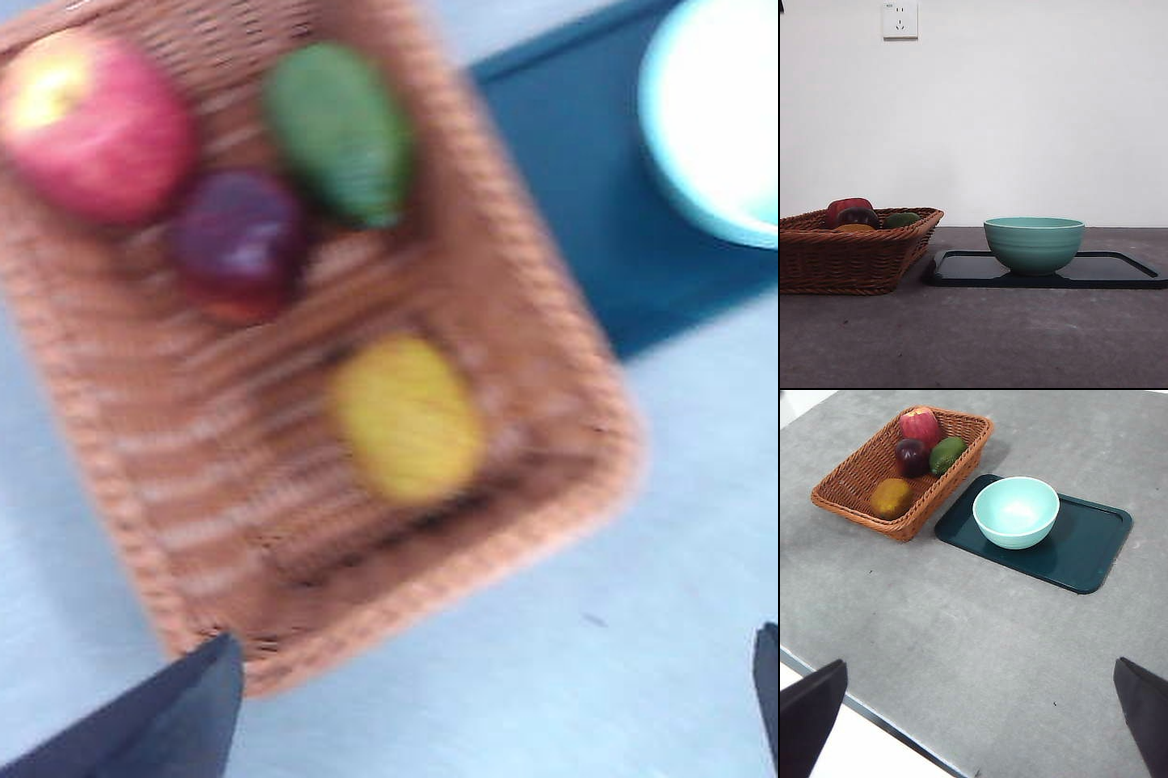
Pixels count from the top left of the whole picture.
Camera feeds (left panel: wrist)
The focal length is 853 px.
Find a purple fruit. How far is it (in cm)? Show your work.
Location: (234, 240)
Edge pixels: (205, 300), (276, 180)
Span in the image = sqrt((276 - 205)**2 + (300 - 180)**2) = 139 px
Real span ~ 5.6 cm
Distance = focal length * real span / span in the image = 853 * 5.6 / 139 = 34.4 cm
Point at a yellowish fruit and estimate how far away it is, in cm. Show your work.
Location: (406, 420)
Edge pixels: (371, 343), (449, 500)
Span in the image = sqrt((449 - 371)**2 + (500 - 343)**2) = 175 px
Real span ~ 7.1 cm
Distance = focal length * real span / span in the image = 853 * 7.1 / 175 = 34.6 cm
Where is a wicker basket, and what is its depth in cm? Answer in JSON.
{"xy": [131, 484], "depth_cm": 32.9}
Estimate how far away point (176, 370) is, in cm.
38.6
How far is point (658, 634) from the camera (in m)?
0.38
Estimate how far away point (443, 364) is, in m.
0.35
